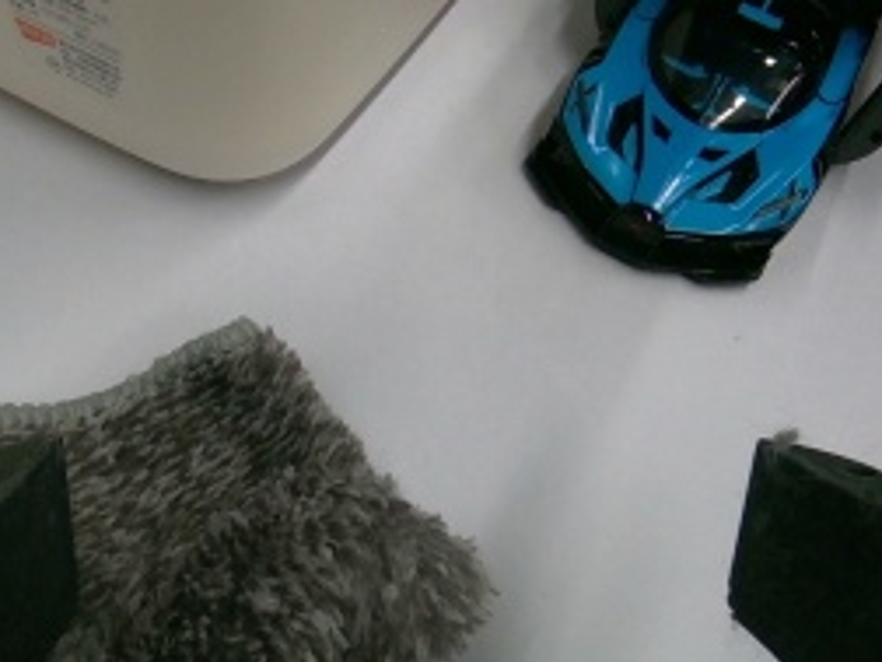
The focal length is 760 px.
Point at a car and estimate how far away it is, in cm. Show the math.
Location: (677, 152)
Opposite edges: (575, 76), (825, 165)
Size in pixels = √((825 - 575)² + (165 - 76)²) = 265 px
Real size ≈ 6.7 cm
Distance = focal length × real size / size in pixels = 760 × 6.7 / 265 = 19.2 cm
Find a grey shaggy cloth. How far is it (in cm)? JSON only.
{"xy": [288, 593], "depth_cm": 9.5}
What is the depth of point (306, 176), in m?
0.20
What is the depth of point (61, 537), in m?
0.09
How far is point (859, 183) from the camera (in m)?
0.22
